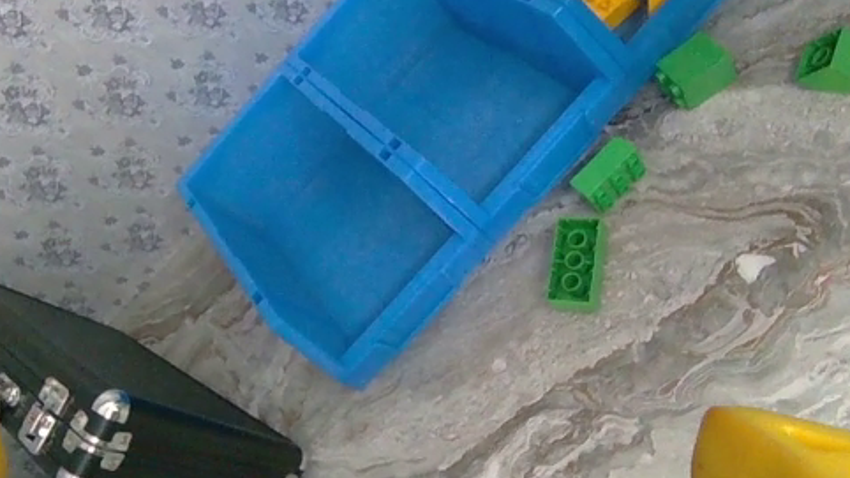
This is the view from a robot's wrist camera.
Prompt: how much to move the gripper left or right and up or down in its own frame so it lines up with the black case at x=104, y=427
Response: left: 13.8 cm, down: 22.5 cm

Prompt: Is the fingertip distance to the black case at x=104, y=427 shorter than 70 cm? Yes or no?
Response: yes

